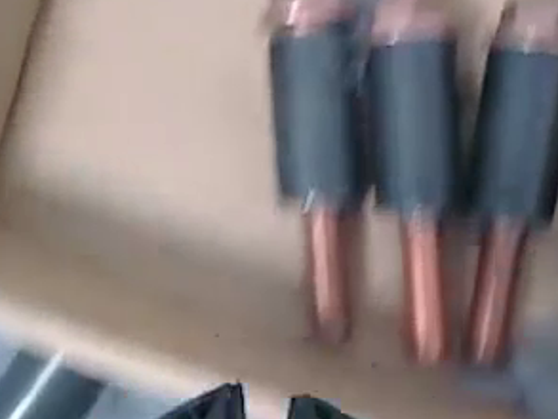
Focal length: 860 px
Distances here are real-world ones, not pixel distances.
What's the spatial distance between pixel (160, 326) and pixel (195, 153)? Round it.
Taking depth into account, pixel (160, 326) and pixel (195, 153) are 4 cm apart.

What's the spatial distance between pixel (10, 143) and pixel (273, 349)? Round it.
Taking depth into account, pixel (10, 143) and pixel (273, 349) are 8 cm apart.

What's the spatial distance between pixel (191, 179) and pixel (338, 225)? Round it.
Taking depth into account, pixel (191, 179) and pixel (338, 225) are 4 cm apart.

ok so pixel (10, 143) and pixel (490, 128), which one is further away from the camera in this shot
Of pixel (10, 143) and pixel (490, 128), the one sitting further away is pixel (10, 143).

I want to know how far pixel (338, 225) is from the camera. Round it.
In this image, the depth of pixel (338, 225) is roughly 19 cm.

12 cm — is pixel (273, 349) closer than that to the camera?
no

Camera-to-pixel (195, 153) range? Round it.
Pixel (195, 153) sits 20 cm from the camera.

